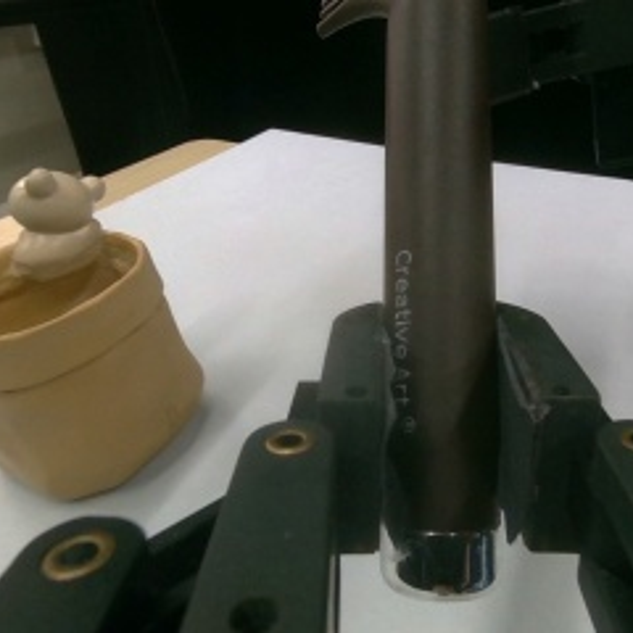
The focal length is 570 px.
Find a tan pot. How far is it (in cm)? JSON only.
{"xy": [59, 354], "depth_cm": 17.8}
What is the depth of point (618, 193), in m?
0.448
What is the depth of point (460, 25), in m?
0.086
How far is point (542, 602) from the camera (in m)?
0.181
